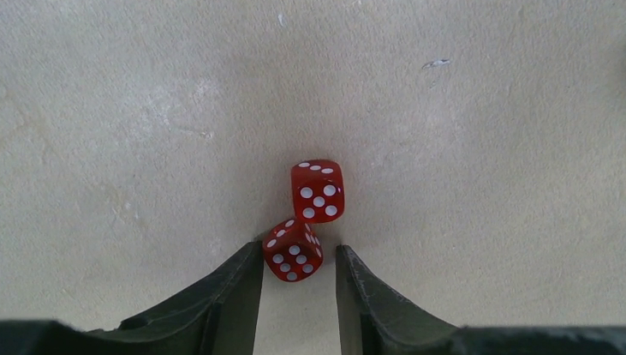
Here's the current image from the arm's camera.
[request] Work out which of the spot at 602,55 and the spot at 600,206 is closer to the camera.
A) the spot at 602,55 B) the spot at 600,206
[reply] A
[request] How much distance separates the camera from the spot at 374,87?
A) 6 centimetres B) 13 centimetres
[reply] B
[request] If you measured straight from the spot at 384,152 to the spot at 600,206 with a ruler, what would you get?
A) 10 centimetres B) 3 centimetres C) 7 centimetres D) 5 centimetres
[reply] A
